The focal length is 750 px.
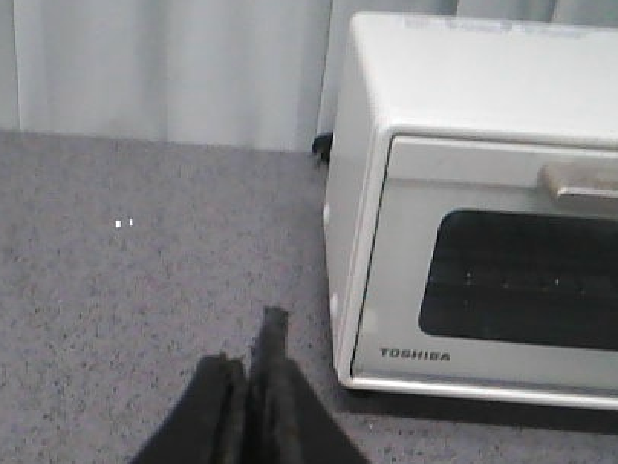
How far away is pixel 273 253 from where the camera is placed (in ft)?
2.077

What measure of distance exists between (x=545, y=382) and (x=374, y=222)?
6.16 inches

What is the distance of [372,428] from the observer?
468mm

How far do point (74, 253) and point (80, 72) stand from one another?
0.791 feet

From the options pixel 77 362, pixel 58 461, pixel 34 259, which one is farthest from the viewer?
pixel 34 259

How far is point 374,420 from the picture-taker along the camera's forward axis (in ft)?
1.558

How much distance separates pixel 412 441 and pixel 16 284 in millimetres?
315

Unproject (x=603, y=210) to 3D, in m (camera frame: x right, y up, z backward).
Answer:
(0.137, 0.010, -0.365)

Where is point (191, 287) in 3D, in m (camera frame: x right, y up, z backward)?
(-0.091, -0.043, -0.579)

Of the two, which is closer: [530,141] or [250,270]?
[530,141]

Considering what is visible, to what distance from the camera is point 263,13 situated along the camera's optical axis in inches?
28.91

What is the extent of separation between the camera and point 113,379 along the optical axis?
48.2 centimetres

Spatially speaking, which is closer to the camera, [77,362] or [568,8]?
[77,362]

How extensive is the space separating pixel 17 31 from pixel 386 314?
50.9cm

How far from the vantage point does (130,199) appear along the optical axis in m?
0.688

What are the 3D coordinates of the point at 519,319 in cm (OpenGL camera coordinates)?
(11.8, -4.9, -43.4)

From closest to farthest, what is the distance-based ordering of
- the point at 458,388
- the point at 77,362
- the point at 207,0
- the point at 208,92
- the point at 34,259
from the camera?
the point at 458,388, the point at 77,362, the point at 34,259, the point at 207,0, the point at 208,92

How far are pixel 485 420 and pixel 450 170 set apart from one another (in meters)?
0.188

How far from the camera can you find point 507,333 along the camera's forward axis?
1.442 feet

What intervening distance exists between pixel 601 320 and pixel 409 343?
106 millimetres

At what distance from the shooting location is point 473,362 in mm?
453

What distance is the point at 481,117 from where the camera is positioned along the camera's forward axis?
37.7 centimetres

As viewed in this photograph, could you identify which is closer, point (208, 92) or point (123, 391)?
point (123, 391)
